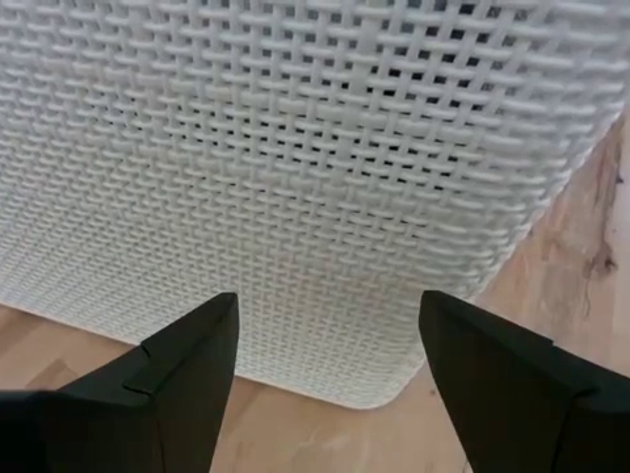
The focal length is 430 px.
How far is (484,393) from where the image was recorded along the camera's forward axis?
7.8 cm

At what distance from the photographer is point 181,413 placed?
0.07 meters

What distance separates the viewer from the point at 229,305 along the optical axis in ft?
0.31

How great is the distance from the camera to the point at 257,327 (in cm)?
15.9

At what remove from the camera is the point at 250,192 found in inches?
4.59

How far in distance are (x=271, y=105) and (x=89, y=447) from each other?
7.8 centimetres

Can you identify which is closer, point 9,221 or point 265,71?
point 265,71

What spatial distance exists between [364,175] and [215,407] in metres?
0.06

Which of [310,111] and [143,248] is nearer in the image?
[310,111]

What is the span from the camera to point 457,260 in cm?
11.8

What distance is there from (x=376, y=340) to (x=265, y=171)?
0.243ft

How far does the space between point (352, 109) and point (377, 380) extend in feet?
0.37

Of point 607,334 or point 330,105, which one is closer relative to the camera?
point 330,105

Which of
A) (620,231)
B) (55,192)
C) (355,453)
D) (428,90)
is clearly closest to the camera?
(428,90)

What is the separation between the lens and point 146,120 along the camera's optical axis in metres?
0.11

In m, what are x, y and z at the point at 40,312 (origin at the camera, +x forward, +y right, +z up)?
(0.198, -0.136, -0.037)

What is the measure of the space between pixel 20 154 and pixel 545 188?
14.8 cm

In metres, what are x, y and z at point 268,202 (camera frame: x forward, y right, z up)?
(0.117, -0.013, 0.009)

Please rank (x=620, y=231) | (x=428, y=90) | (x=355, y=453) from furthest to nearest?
(x=620, y=231) → (x=355, y=453) → (x=428, y=90)

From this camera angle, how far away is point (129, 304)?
0.17 metres

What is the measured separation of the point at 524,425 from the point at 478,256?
0.06 metres

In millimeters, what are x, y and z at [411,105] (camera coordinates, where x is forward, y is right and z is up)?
(93, 20, 28)

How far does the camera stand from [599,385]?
62 mm
